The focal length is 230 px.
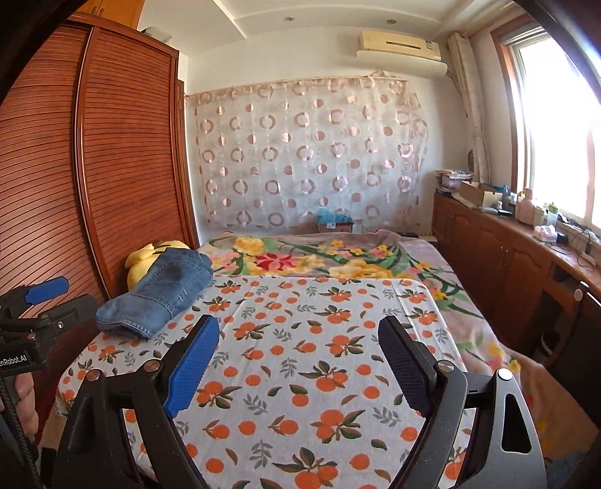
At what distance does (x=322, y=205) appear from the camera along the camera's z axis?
2.155m

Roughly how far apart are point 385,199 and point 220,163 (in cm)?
161.8

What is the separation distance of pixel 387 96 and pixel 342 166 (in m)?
0.829

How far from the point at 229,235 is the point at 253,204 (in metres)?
0.772

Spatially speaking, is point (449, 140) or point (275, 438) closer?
point (275, 438)

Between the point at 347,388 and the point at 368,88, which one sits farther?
the point at 368,88

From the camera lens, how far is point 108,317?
0.875ft

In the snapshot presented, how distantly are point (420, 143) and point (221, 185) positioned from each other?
1.973 meters

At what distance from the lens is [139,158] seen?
2.799 feet

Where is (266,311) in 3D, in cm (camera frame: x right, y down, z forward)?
(-5.0, 8.5, 35.1)

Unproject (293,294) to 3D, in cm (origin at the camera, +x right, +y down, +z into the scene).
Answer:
(-0.8, 6.5, 39.4)

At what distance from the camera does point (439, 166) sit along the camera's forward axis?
1825mm

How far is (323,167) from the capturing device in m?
2.015

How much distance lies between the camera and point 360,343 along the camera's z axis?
0.272m

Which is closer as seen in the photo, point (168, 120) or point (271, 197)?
point (168, 120)

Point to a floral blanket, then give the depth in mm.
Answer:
(319,260), 1189 mm

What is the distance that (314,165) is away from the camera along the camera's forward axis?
2017 millimetres

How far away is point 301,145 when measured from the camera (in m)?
1.951

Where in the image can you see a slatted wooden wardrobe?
[94,169]
